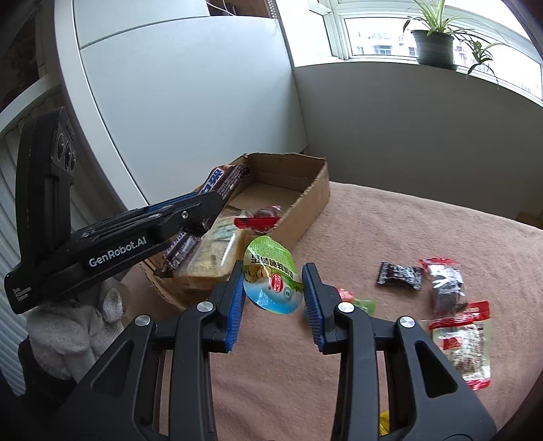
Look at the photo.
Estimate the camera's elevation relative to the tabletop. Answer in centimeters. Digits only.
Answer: 19.7
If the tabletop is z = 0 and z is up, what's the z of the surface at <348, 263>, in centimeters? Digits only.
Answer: 0.0
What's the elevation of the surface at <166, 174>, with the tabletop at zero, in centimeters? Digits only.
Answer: 7.3
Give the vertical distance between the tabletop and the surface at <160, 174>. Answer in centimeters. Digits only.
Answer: 8.1
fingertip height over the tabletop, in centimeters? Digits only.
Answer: 8.8
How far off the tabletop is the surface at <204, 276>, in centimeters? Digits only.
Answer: 3.8
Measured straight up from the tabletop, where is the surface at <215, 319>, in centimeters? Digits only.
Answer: 12.5
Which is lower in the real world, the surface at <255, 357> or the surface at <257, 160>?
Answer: surface at <255, 357>
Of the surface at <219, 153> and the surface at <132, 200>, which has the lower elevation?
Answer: surface at <219, 153>
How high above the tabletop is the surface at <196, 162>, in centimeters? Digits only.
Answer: 5.6
